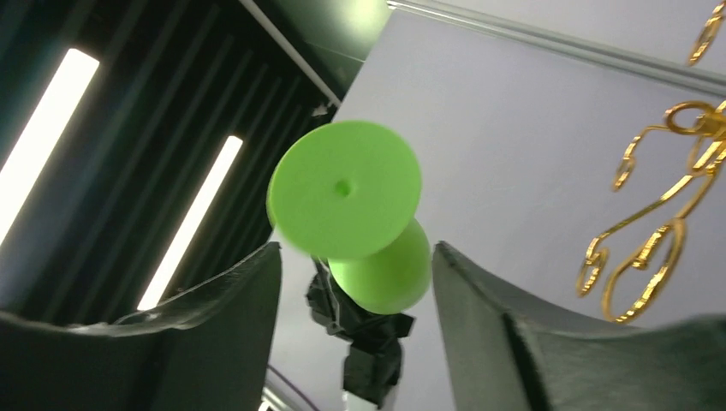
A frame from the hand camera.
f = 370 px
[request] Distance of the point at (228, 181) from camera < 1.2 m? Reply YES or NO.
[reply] NO
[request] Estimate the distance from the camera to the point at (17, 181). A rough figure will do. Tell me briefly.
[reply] The camera is 1.4 m from the point at (17, 181).
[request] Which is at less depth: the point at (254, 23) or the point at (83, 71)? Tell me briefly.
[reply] The nearer one is the point at (83, 71).
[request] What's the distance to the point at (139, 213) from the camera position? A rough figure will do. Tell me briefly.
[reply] Depth: 2.0 m.
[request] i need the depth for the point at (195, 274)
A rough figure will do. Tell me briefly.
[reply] 2.5 m.
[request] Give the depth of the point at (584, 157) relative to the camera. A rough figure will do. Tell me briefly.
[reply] Approximately 0.8 m.
